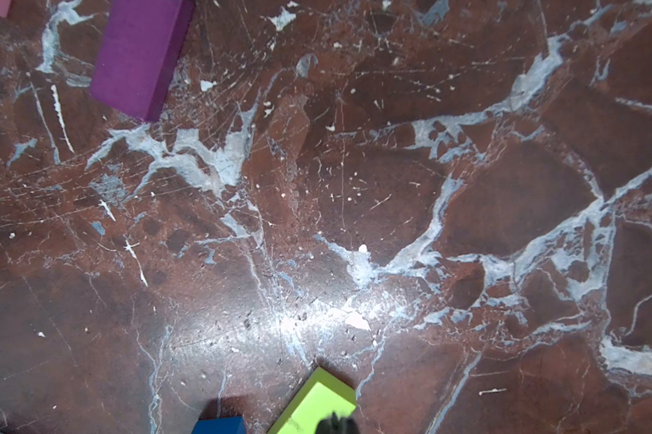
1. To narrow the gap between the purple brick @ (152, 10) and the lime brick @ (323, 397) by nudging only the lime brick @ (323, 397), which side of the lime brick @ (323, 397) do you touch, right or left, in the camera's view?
right
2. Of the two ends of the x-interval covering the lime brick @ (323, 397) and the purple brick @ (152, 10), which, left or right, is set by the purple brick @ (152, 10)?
left
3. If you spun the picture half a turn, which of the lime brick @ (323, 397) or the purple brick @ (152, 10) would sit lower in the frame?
the purple brick
